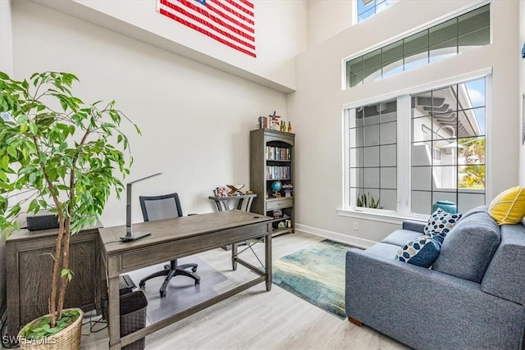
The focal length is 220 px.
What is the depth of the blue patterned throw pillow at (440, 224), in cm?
217.2
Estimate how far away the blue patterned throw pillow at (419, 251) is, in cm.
153.2
